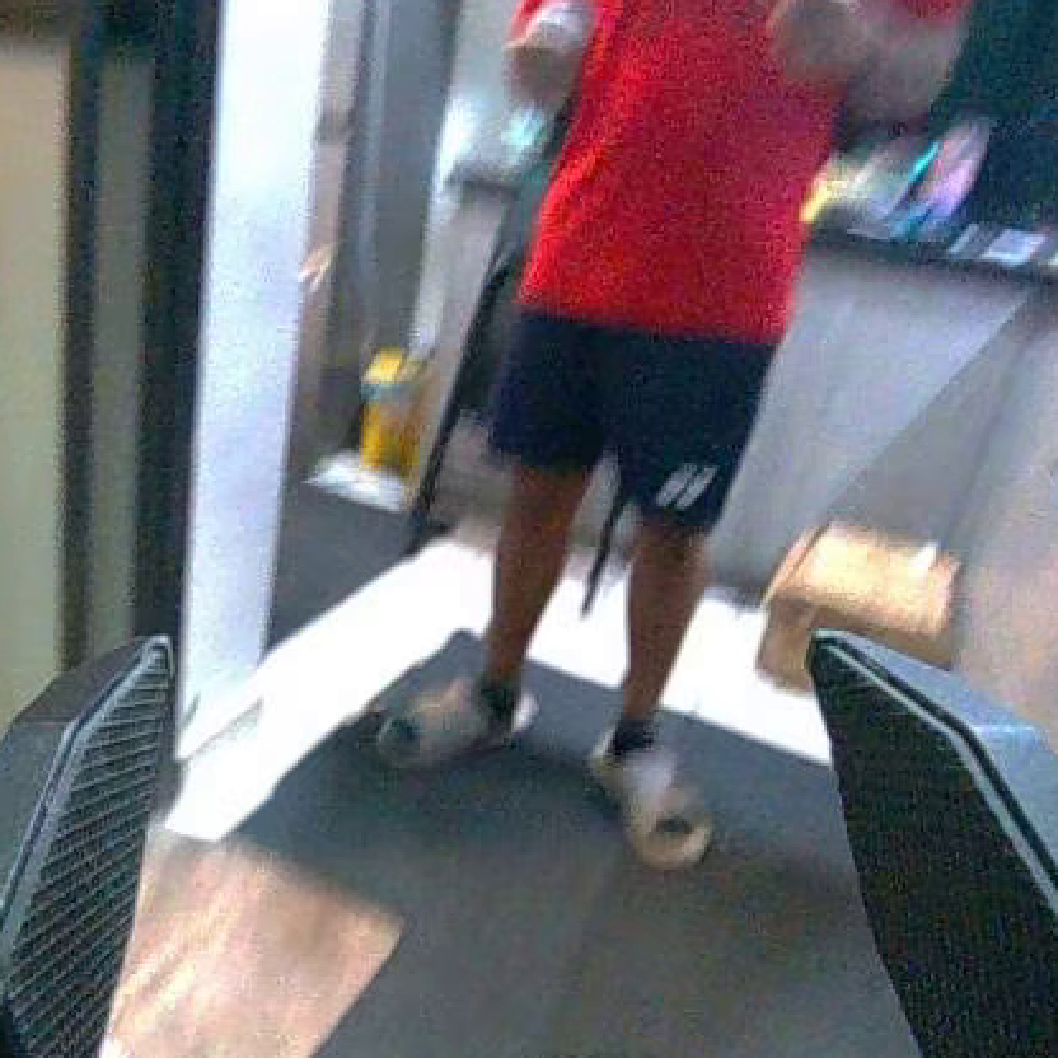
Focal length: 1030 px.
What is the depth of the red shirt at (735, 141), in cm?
106.5
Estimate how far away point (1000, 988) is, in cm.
7.7
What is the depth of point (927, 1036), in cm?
8.9
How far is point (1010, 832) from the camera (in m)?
0.077
